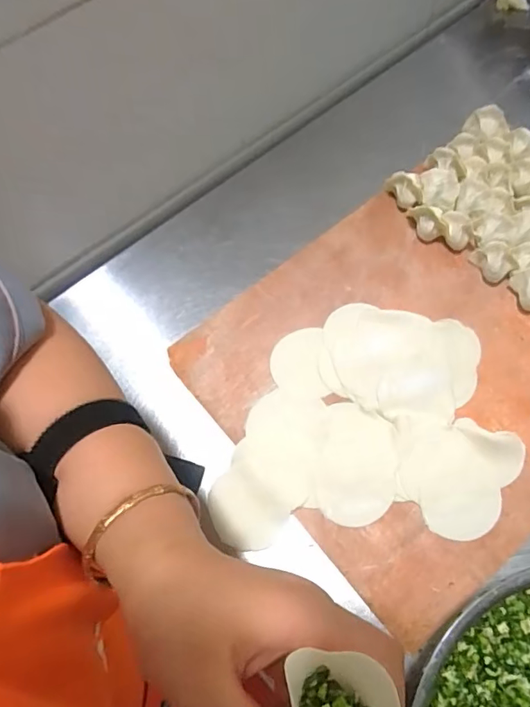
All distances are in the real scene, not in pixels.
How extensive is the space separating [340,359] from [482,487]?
0.177m

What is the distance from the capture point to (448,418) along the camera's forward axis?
16.92 inches

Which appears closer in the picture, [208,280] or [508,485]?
[508,485]

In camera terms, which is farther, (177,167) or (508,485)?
(177,167)

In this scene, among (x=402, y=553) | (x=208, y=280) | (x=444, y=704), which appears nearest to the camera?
(x=444, y=704)

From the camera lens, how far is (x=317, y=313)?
495 millimetres

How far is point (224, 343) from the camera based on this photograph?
493 mm

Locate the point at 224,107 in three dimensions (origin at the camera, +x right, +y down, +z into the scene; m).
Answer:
(-0.032, -0.241, 0.536)

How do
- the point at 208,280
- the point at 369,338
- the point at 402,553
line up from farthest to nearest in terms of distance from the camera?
the point at 208,280 → the point at 369,338 → the point at 402,553

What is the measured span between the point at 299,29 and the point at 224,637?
554 mm

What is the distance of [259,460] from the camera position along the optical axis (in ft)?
1.447

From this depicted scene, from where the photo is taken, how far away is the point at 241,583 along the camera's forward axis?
0.675ft

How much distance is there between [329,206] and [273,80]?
0.139 metres

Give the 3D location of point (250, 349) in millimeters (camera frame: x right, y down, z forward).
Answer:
(-8, 1, 486)

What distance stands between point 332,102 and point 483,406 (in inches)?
16.01

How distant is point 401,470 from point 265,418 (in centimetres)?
13.5

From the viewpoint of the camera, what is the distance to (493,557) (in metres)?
0.383

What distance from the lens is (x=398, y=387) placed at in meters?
0.443

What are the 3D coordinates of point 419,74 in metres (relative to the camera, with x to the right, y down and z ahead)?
(0.201, -0.340, 0.629)

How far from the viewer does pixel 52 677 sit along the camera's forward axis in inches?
8.78

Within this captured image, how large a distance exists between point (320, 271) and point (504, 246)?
0.611ft

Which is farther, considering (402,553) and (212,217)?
(212,217)

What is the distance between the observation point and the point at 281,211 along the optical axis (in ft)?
1.824
